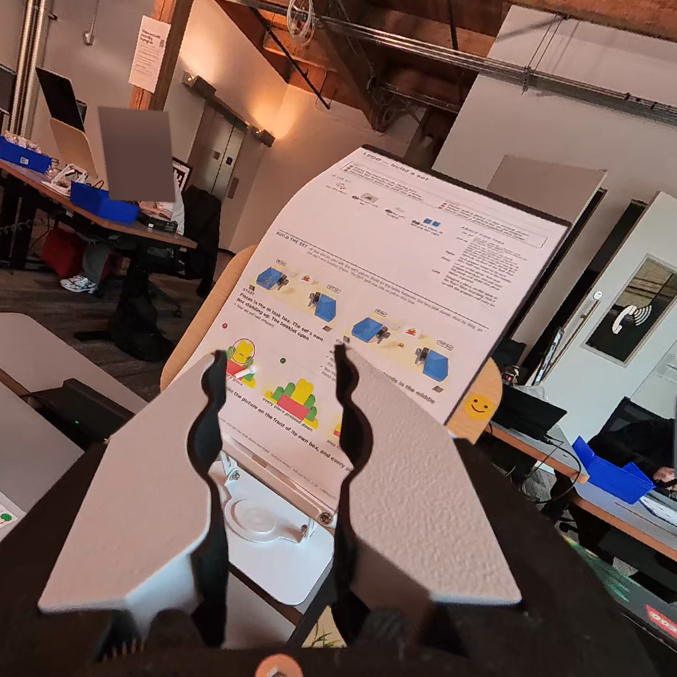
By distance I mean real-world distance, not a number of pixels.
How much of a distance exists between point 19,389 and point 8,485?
0.695 feet

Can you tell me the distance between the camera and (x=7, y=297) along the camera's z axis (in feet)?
7.78

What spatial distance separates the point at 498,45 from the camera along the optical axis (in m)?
4.33

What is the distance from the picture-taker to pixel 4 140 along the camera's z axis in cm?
238.2

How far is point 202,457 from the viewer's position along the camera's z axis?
0.09m

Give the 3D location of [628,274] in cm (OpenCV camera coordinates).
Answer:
(229.5, -46.6, 381.1)

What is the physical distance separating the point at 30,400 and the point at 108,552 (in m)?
0.66

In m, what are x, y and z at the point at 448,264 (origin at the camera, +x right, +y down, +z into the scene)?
(0.112, -0.072, 0.473)

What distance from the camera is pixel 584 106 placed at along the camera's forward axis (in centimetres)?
407.4

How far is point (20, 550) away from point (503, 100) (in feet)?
16.30

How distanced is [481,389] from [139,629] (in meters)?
0.41

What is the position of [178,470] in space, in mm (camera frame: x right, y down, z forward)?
(-33, 27, 79)

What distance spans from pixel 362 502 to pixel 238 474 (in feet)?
1.83

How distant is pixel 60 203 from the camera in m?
2.09

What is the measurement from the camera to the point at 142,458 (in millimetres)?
82

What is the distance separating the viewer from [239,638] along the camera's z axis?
373 millimetres

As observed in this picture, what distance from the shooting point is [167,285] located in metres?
4.25
